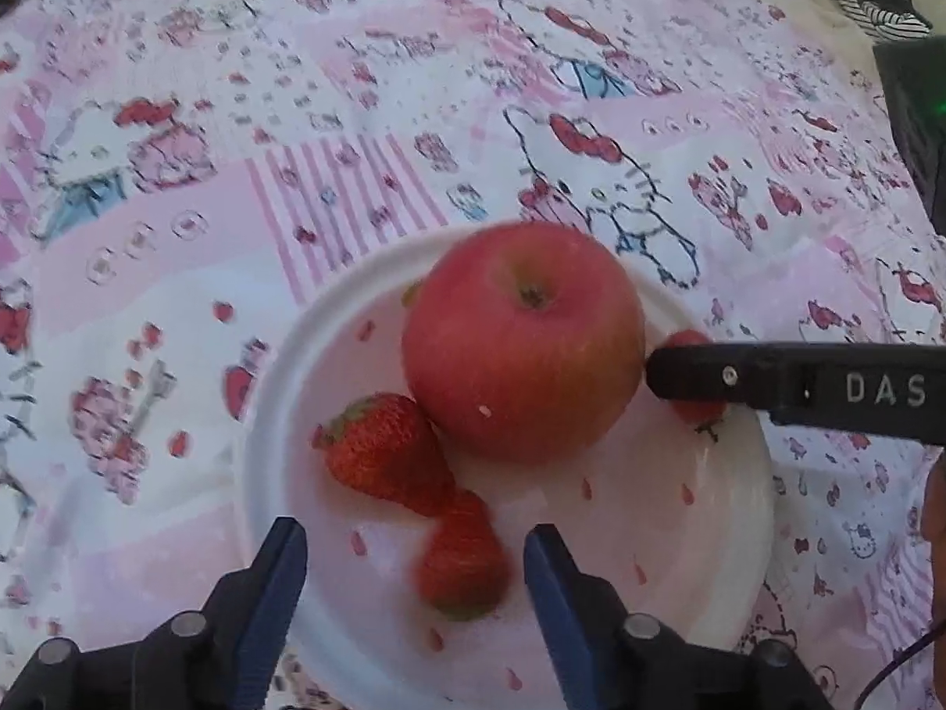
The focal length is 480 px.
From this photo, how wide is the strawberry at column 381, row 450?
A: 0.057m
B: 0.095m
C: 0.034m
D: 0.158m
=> C: 0.034m
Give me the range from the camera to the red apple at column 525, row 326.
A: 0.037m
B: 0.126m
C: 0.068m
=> B: 0.126m
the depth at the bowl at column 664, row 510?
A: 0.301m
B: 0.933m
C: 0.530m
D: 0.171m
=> D: 0.171m
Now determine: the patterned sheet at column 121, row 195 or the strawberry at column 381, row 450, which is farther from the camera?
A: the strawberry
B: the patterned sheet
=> B: the patterned sheet
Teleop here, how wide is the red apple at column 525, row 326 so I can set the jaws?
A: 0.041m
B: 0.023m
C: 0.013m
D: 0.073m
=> D: 0.073m
